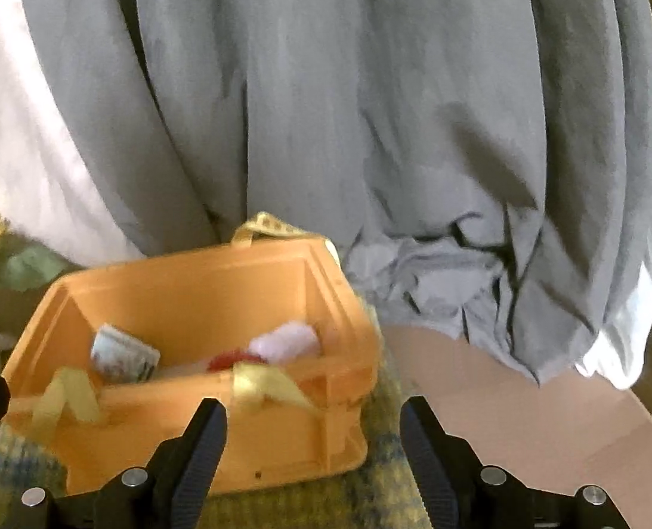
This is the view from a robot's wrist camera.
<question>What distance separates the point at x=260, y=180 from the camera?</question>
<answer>around 14.7 inches</answer>
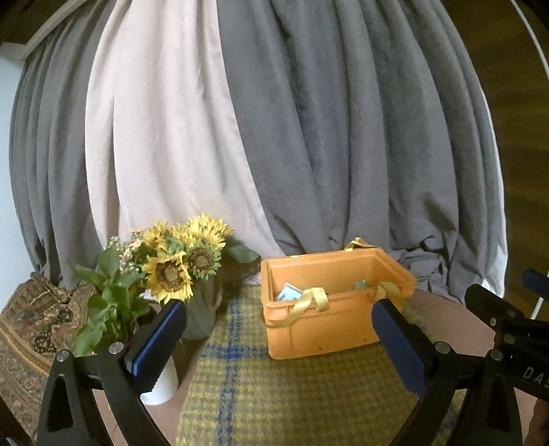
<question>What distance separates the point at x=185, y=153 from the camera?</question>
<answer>around 20.0 inches</answer>
